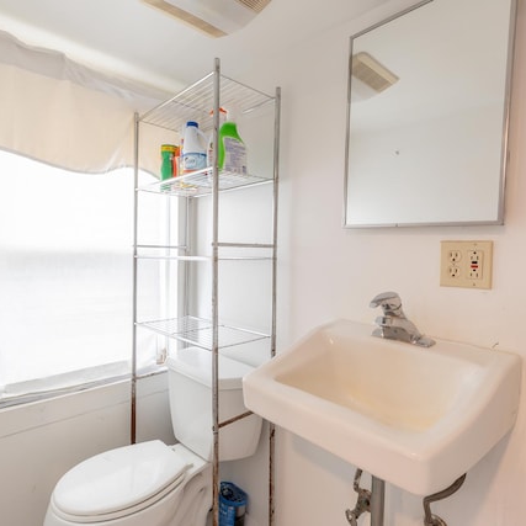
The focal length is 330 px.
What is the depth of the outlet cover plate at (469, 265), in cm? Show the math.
Opposite edges: (440, 265), (492, 265)
Actual size: about 13.6 cm
Size in the image = 492 - 440 = 52 px
Distance = focal length * actual size / size in the image = 330 * 13.6 / 52 = 86.3 cm
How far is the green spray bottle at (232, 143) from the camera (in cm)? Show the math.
Opposite edges: (229, 112), (229, 173)
Actual size: about 21.5 cm
Size in the image = 173 - 112 = 61 px
Distance = focal length * actual size / size in the image = 330 * 21.5 / 61 = 116.3 cm
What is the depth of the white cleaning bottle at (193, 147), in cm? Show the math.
Opposite edges: (192, 120), (193, 172)
Actual size: about 19.3 cm
Size in the image = sqrt((193 - 192)^2 + (172 - 120)^2) = 52 px
Distance = focal length * actual size / size in the image = 330 * 19.3 / 52 = 122.5 cm
